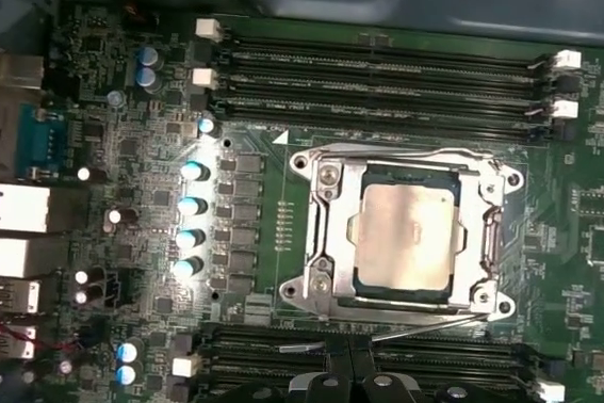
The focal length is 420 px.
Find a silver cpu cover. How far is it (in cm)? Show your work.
Pixel: (333, 241)
Edge pixels: (307, 226), (498, 242)
Apparent span = √((498 - 307)² + (242 - 226)²) = 192 px
Actual span ≈ 8.2 cm
Depth = focal length × actual span / apparent span = 420 × 8.2 / 192 = 17.9 cm
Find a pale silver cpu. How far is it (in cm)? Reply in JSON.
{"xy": [407, 239], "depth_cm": 17.7}
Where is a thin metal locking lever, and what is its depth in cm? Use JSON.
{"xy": [435, 325], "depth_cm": 18.2}
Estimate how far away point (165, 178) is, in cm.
18.2
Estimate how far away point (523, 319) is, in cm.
18.5
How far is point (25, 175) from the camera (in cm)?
17.2
